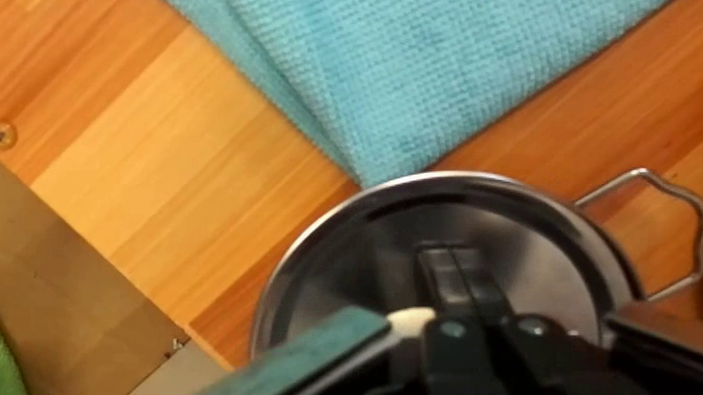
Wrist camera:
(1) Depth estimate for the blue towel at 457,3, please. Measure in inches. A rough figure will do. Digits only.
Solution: 7
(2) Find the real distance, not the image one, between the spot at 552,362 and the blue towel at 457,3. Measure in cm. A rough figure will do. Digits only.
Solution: 10
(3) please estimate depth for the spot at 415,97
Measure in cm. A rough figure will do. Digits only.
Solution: 18
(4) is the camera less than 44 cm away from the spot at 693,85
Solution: Yes
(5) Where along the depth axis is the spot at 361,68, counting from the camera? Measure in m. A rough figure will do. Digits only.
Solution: 0.18
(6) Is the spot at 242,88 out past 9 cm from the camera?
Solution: Yes
